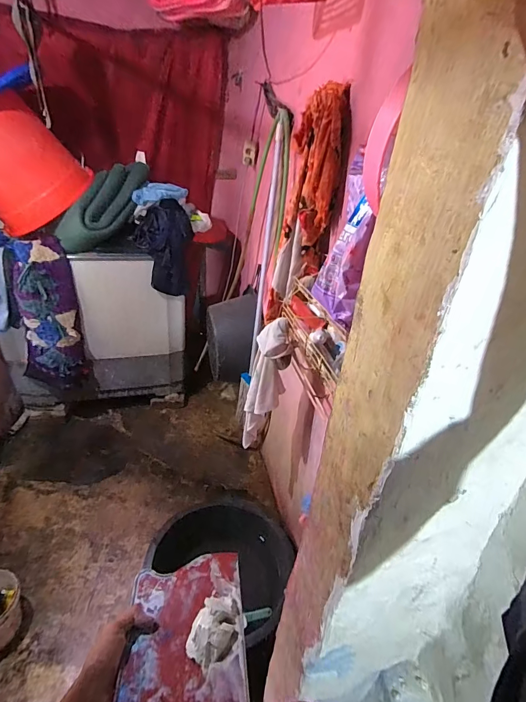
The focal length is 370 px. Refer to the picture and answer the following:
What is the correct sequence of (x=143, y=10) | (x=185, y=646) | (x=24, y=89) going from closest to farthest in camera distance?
(x=185, y=646) → (x=24, y=89) → (x=143, y=10)

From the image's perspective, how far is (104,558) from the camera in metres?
1.556

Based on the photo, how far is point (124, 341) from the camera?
203.0 cm

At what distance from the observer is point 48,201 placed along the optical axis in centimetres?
161.0

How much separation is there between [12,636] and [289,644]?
1093 millimetres

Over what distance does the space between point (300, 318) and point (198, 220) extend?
3.525ft

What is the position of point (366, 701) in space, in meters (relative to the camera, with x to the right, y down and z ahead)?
(0.231, 0.782, 0.821)

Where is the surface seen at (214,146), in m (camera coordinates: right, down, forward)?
(-0.267, -1.125, 2.026)

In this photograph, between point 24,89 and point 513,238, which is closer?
point 513,238

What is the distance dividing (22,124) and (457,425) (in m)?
1.852

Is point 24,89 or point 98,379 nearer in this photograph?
point 24,89

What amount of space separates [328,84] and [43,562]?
196.6 centimetres

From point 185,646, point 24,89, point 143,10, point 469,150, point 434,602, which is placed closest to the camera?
point 469,150

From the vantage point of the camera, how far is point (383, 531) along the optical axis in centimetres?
43.9

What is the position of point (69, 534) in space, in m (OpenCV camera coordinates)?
(-0.869, 0.822, 1.651)

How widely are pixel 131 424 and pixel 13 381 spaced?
0.661 metres

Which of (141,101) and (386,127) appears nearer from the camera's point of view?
(386,127)

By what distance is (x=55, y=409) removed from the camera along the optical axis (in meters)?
2.068

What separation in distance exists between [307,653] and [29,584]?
4.345 feet

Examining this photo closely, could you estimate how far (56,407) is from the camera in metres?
2.066

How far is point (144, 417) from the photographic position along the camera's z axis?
224.7cm

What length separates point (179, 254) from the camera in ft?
5.883

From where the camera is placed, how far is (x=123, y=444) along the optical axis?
6.817 ft
